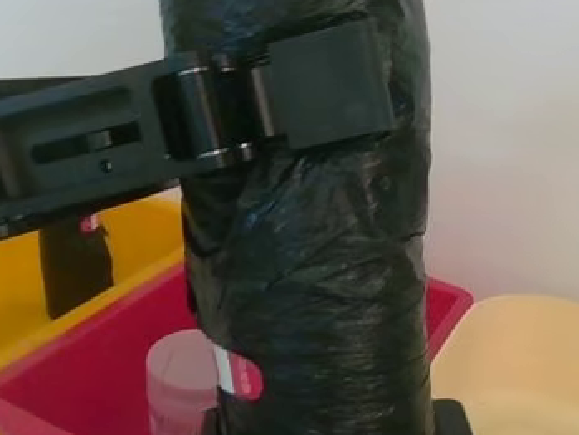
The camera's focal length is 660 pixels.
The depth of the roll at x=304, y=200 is 12 centimeters.
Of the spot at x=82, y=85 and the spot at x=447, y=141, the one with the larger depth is the spot at x=447, y=141.
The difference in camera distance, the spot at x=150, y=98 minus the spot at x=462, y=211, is -35 centimeters.
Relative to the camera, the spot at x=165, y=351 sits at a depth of 31 centimeters.
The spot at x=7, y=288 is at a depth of 51 centimeters.
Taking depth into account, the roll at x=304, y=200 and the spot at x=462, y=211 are 37 centimeters apart.
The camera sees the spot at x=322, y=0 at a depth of 11 centimeters.
